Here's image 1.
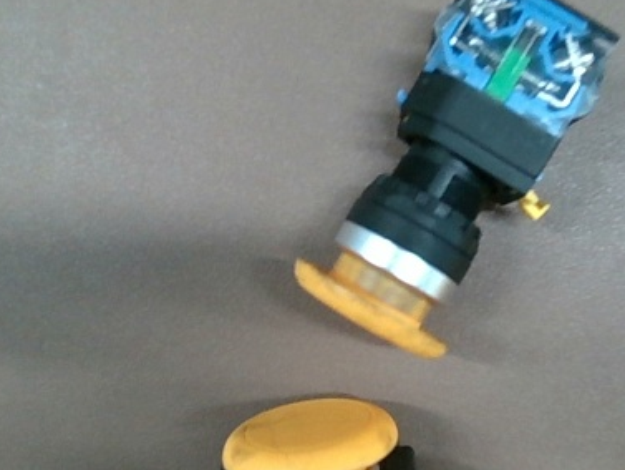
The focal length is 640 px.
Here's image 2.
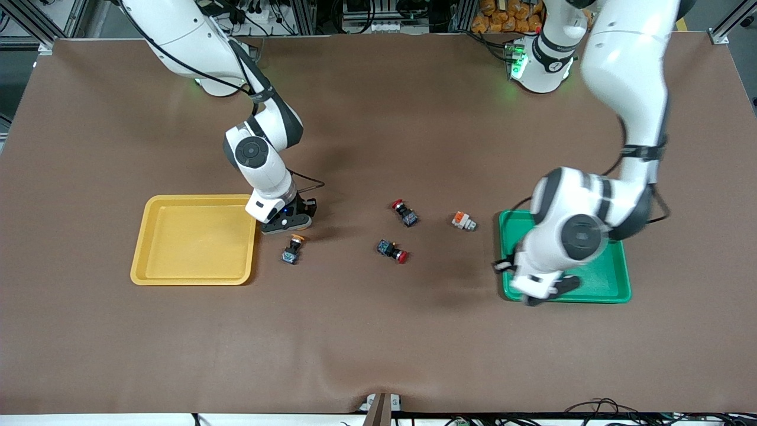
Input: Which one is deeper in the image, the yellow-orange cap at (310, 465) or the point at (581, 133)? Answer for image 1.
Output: the point at (581, 133)
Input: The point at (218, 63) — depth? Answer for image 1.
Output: 167 millimetres
